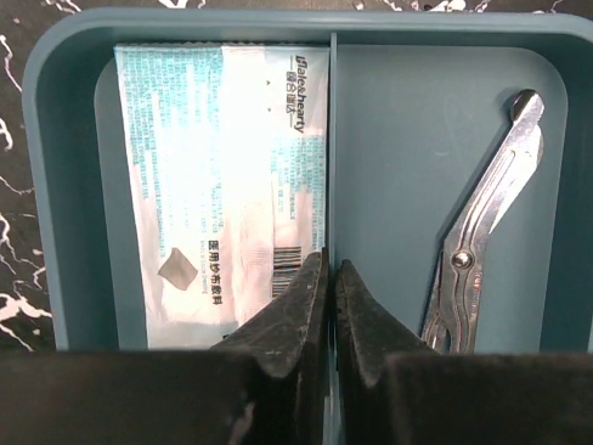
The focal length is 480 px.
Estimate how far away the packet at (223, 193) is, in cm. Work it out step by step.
Physical size ≈ 8.5 cm
Edges: (221, 46), (226, 330)
Apparent size = sqrt((226 - 221)^2 + (330 - 46)^2) = 284 px
Distance from the camera = focal length * physical size / apparent size = 480 * 8.5 / 284 = 14.4 cm
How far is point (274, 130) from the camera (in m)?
0.137
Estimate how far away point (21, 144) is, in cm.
17.8
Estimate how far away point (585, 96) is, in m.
0.136
